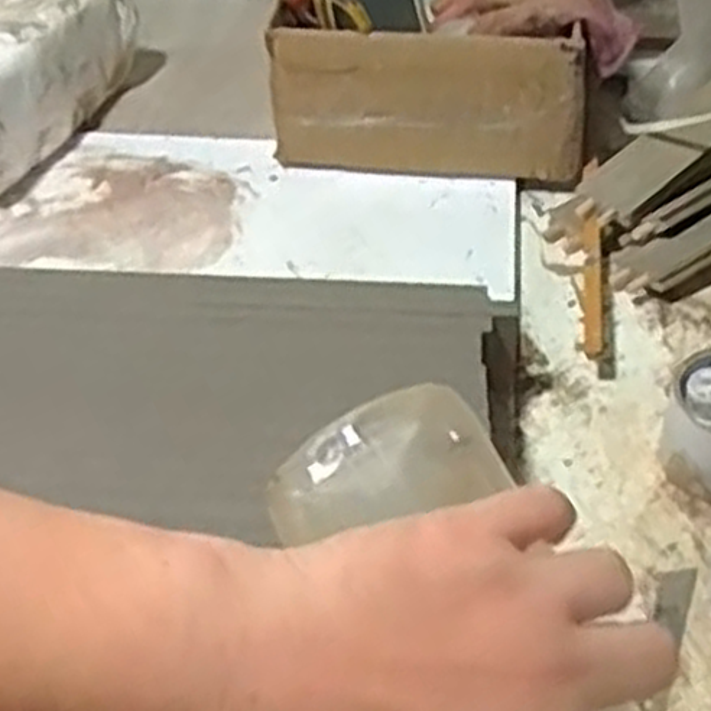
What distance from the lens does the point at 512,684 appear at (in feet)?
0.899

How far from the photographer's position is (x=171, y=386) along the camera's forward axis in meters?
0.629

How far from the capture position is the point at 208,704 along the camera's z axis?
25.5 cm

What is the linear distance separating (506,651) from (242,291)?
448mm

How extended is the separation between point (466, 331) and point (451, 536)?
368 mm

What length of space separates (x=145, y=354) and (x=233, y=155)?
337 millimetres

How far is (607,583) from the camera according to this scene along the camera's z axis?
0.301 meters

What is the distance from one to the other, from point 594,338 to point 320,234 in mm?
241

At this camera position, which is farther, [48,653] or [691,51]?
[691,51]

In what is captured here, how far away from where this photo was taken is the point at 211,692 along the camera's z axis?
25.5 centimetres

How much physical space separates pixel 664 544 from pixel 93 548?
0.446 meters

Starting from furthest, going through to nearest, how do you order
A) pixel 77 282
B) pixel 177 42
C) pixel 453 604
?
pixel 177 42 → pixel 77 282 → pixel 453 604

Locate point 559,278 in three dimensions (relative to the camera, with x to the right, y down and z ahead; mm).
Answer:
(155, -59, 820)

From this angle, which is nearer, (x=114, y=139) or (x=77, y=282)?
(x=77, y=282)

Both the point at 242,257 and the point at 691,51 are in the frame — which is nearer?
the point at 242,257

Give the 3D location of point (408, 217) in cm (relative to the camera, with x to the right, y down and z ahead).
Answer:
(4.2, -10.9, 85.9)

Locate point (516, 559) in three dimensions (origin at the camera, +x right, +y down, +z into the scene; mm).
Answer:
(43, 55, 293)

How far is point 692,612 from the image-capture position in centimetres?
59.4

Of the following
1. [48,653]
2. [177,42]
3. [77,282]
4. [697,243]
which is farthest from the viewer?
[177,42]

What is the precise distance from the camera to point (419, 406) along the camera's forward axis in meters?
0.353

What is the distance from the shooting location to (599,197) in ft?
2.743

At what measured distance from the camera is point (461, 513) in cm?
30.0

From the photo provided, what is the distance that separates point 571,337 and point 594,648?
503mm
